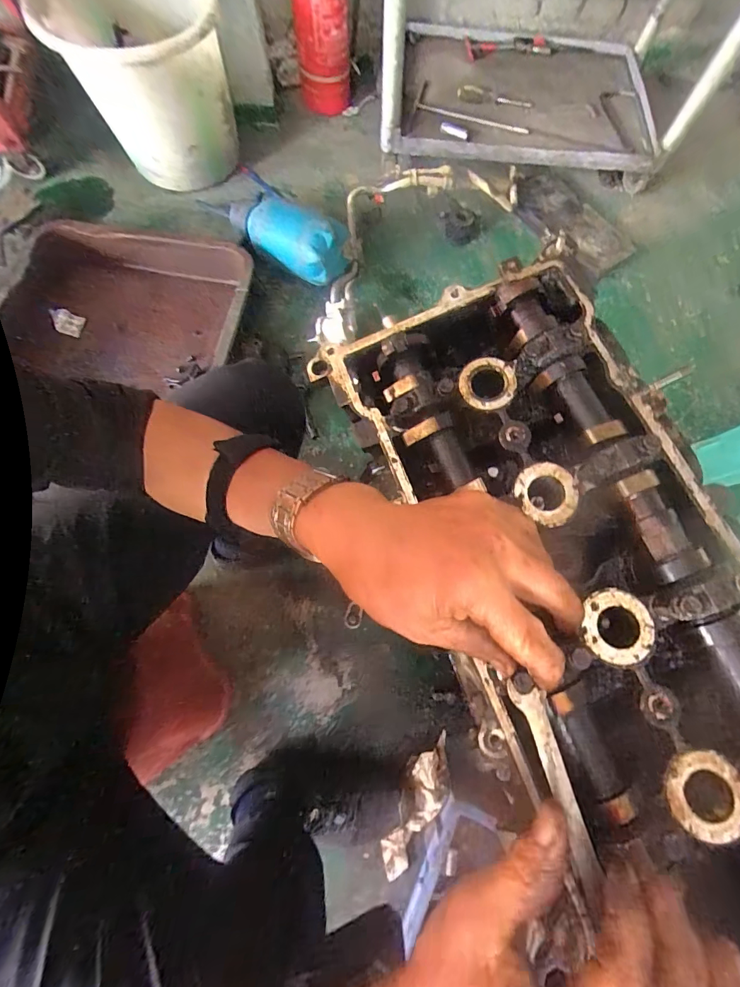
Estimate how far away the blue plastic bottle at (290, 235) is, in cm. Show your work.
Opposite edges: (249, 210), (347, 268)
Real size ≈ 24.1 cm
Apparent size = √((347 − 249)² + (268 − 210)²) = 114 px
Focal length ≈ 430 px
Depth = focal length × real size / apparent size = 430 × 24.1 / 114 = 90.9 cm
